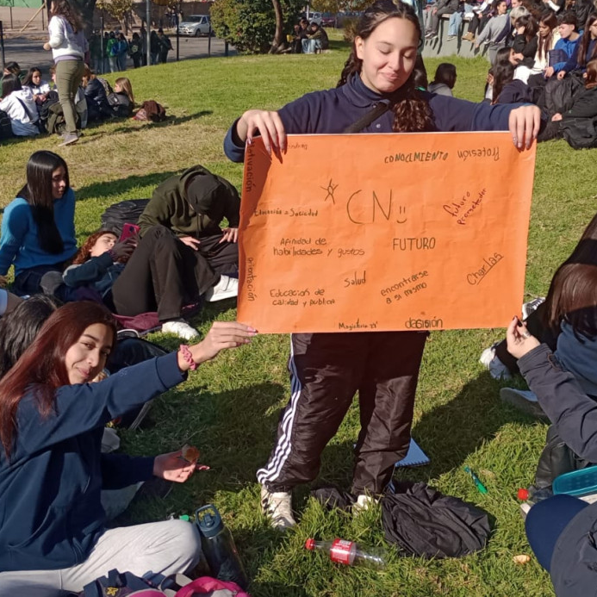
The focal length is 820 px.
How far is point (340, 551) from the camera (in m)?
3.666
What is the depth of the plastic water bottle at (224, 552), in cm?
339.5
